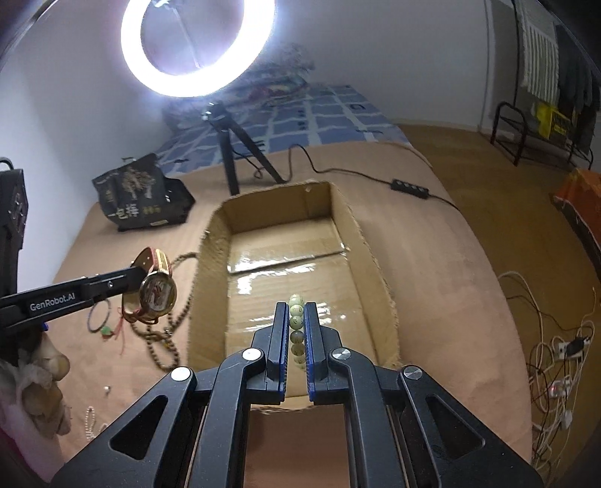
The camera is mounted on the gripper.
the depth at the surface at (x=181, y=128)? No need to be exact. about 972 mm
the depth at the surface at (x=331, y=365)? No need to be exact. about 72 mm
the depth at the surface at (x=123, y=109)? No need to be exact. about 622 mm
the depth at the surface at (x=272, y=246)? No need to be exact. about 314 mm
